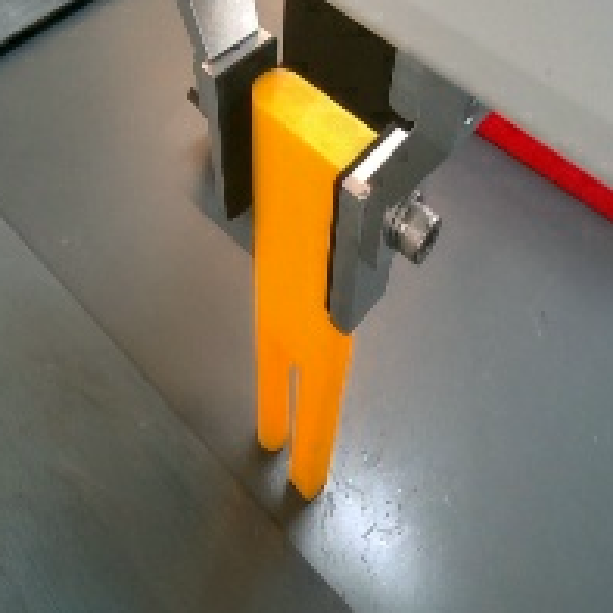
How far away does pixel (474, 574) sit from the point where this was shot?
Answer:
0.228 m
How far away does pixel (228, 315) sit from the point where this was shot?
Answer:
0.283 m
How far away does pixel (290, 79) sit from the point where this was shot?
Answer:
0.135 m
